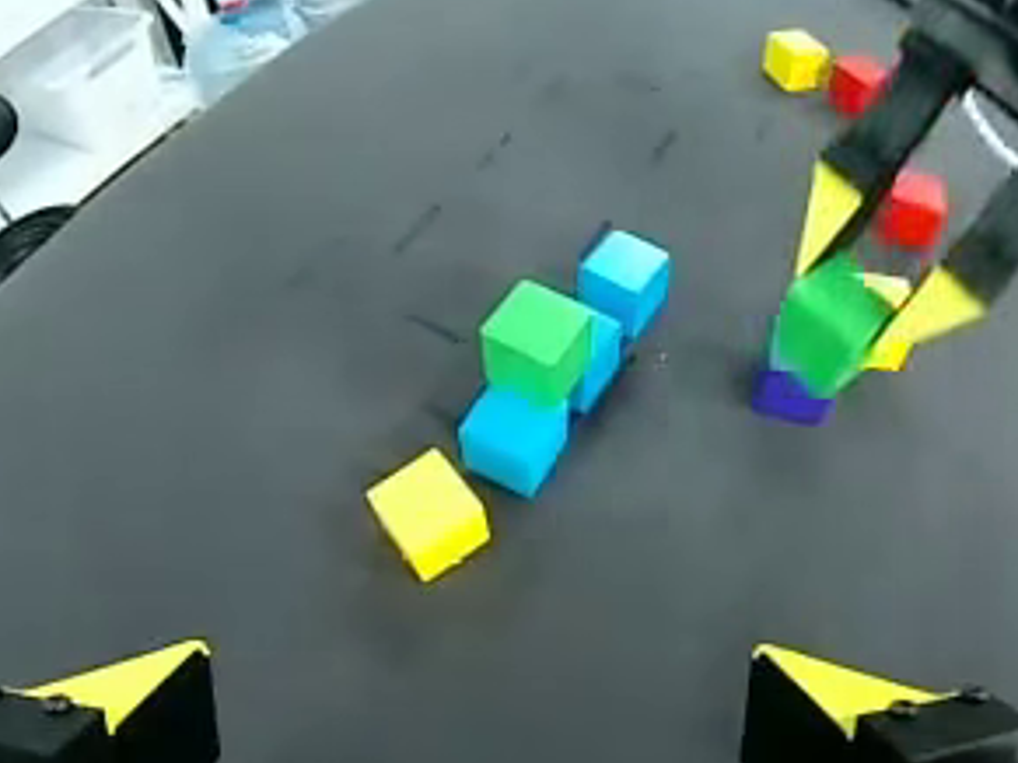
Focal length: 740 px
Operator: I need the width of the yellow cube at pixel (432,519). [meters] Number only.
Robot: 0.031
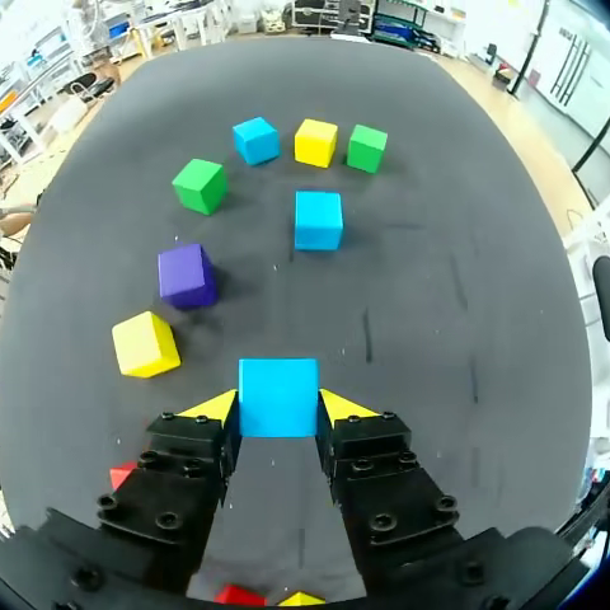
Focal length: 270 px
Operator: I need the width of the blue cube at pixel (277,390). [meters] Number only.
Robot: 0.030
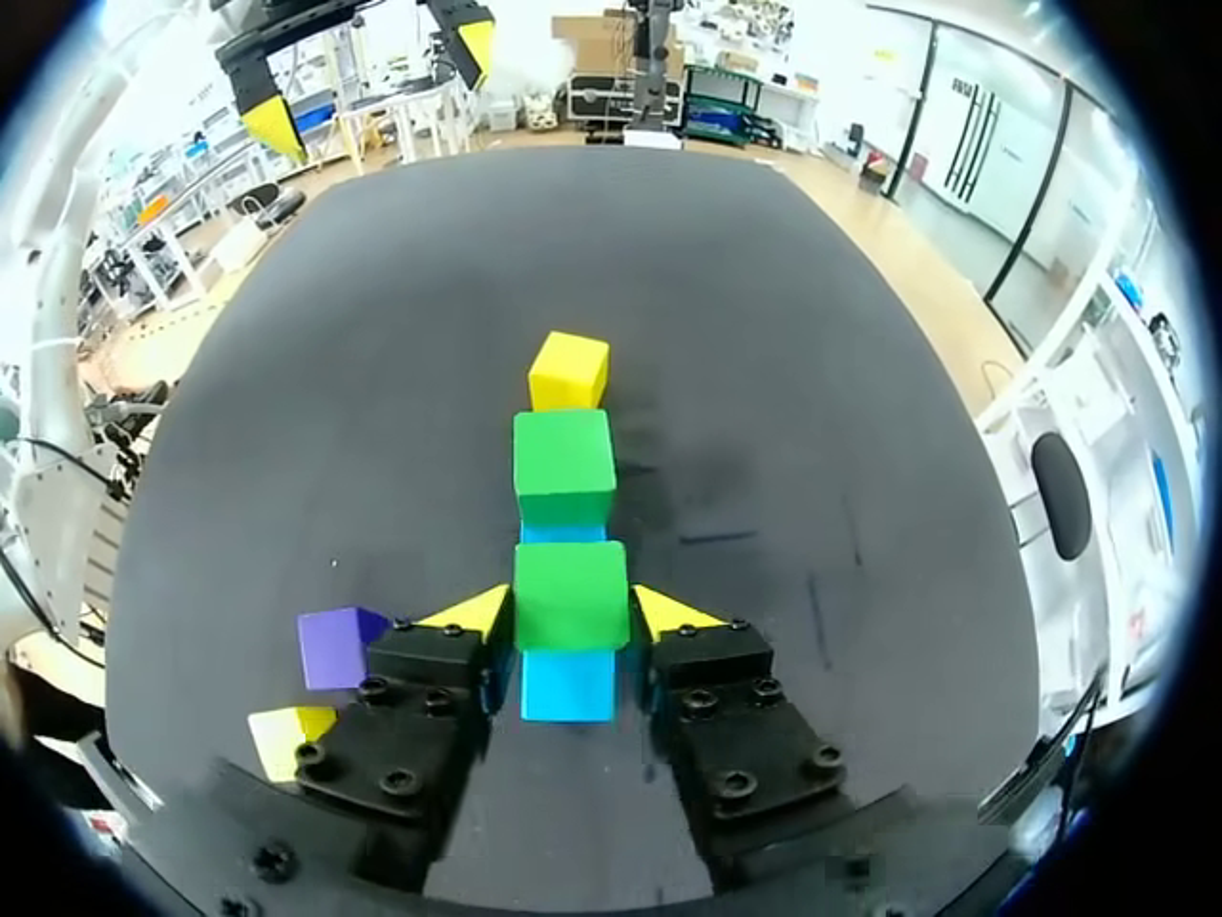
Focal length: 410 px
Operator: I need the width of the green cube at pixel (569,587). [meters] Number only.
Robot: 0.028
